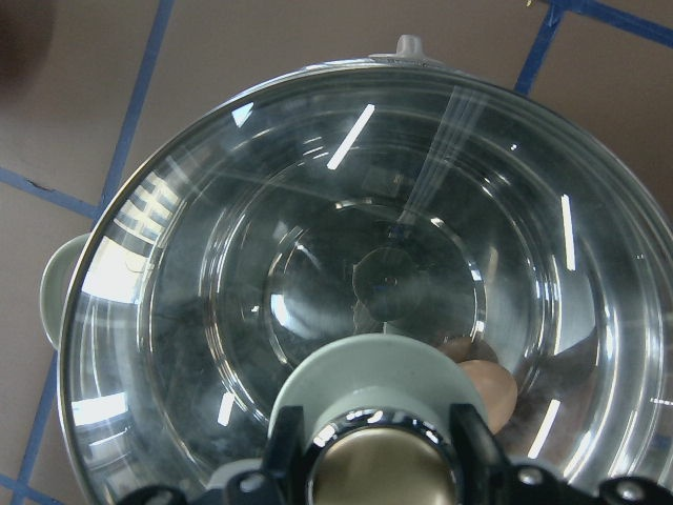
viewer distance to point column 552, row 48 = 0.30 meters
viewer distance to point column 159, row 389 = 0.23 meters
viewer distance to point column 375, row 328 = 0.29 meters
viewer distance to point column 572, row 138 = 0.19 meters
